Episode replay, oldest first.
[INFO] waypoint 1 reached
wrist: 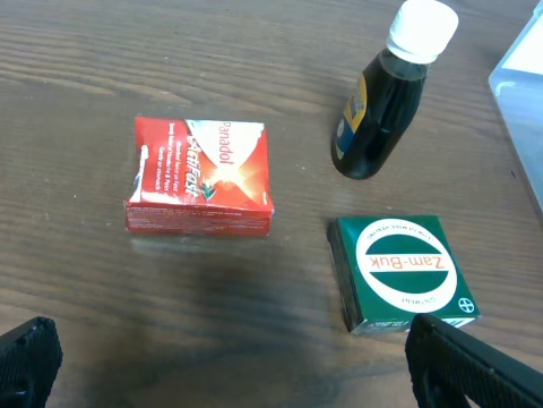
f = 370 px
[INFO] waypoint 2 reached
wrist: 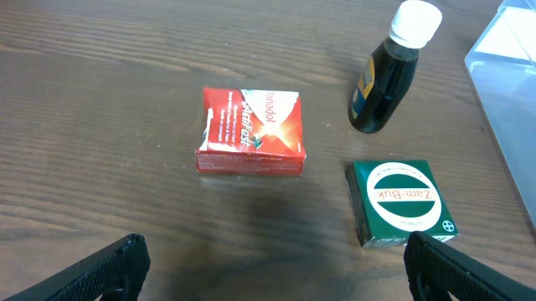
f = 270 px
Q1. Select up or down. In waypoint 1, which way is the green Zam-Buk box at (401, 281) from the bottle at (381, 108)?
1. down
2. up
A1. 1. down

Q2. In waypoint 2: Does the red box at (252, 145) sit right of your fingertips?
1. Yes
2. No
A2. 2. No

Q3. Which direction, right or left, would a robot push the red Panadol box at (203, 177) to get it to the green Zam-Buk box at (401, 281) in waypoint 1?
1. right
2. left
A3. 1. right

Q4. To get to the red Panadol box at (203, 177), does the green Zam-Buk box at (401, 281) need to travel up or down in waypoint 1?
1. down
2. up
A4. 2. up

